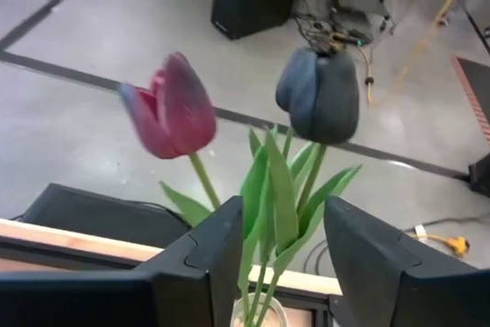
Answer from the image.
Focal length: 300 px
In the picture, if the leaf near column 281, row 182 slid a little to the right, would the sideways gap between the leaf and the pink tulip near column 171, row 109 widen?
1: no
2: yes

2

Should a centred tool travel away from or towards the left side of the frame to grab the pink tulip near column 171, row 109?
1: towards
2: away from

1

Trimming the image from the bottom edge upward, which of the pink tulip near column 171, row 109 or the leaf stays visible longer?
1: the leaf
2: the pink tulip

2

